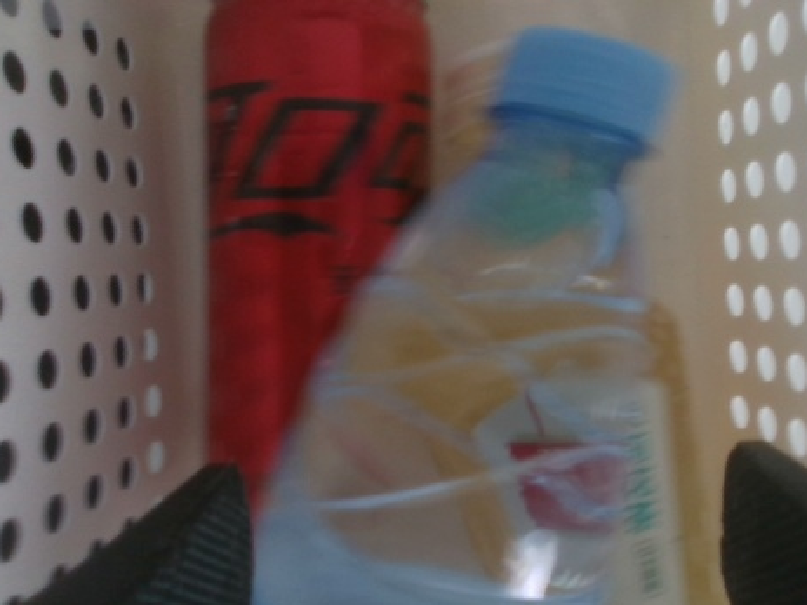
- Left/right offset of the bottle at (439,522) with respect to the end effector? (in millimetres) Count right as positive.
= -10
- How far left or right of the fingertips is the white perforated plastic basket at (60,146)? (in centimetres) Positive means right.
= -8.5
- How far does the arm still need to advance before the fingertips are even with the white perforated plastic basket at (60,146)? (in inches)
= 2.3
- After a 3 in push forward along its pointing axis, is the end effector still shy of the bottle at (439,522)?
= no
